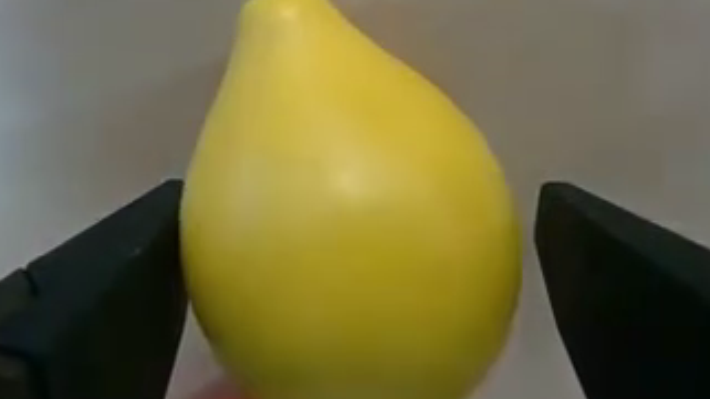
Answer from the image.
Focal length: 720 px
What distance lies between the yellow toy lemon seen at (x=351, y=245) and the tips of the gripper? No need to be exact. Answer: 3 cm
